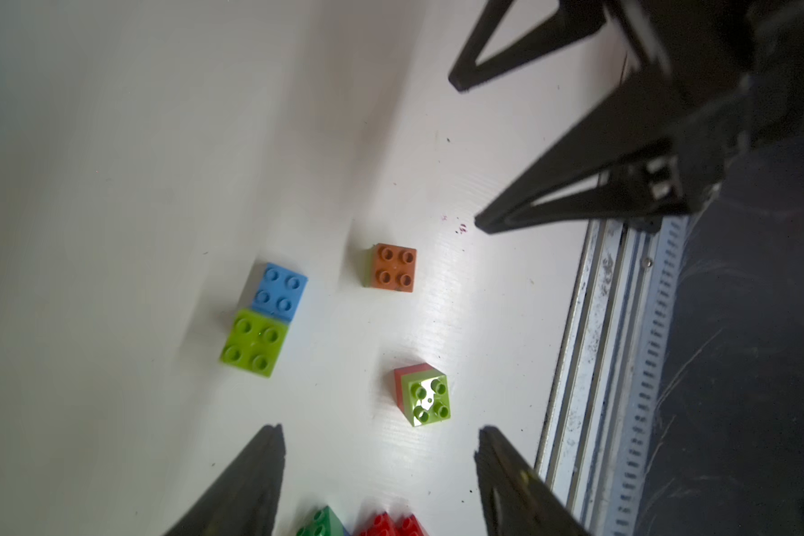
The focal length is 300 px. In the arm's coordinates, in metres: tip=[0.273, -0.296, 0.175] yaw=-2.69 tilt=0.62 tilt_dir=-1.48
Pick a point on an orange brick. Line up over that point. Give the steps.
Orange brick: at (392, 260)
Going straight down, the gripper lands at: (334, 357)
Gap right in the image ≈ 0.044 m
Gap up in the image ≈ 0.072 m
Image right, in the arm's axes = (cos(yaw), sin(yaw)) = (cos(-2.69), sin(-2.69)) = (-0.900, -0.436)
Image up, in the arm's axes = (-sin(yaw), cos(yaw)) = (0.436, -0.900)
Move = gap right × image right + gap up × image up = 0.044 × (-0.900, -0.436) + 0.072 × (0.436, -0.900) = (-0.008, -0.084) m
Target = tip + move = (0.273, -0.296) + (-0.008, -0.084) = (0.265, -0.380) m
Distance to move = √((-0.008)² + (-0.084)²) = 0.084 m
Already lined up (within 0.02 m)? 0.084 ≥ 0.02, so no
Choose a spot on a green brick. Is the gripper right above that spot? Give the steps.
Green brick: at (254, 343)
Going straight down, the gripper lands at: (334, 357)
Gap right in the image ≈ -0.053 m
Gap up in the image ≈ 0.019 m
Image right, in the arm's axes = (cos(yaw), sin(yaw)) = (cos(-2.69), sin(-2.69)) = (-0.900, -0.436)
Image up, in the arm's axes = (-sin(yaw), cos(yaw)) = (0.436, -0.900)
Move = gap right × image right + gap up × image up = -0.053 × (-0.900, -0.436) + 0.019 × (0.436, -0.900) = (0.056, 0.006) m
Target = tip + move = (0.273, -0.296) + (0.056, 0.006) = (0.329, -0.290) m
Distance to move = √(0.056² + 0.006²) = 0.056 m
Lined up (within 0.02 m)? 0.056 ≥ 0.02, so no
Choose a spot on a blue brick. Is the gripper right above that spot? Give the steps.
Blue brick: at (281, 287)
Going straight down, the gripper lands at: (334, 357)
Gap right in the image ≈ -0.041 m
Gap up in the image ≈ 0.052 m
Image right, in the arm's axes = (cos(yaw), sin(yaw)) = (cos(-2.69), sin(-2.69)) = (-0.900, -0.436)
Image up, in the arm's axes = (-sin(yaw), cos(yaw)) = (0.436, -0.900)
Move = gap right × image right + gap up × image up = -0.041 × (-0.900, -0.436) + 0.052 × (0.436, -0.900) = (0.060, -0.029) m
Target = tip + move = (0.273, -0.296) + (0.060, -0.029) = (0.333, -0.325) m
Distance to move = √(0.060² + (-0.029)²) = 0.067 m
Lined up (within 0.02 m)? 0.067 ≥ 0.02, so no
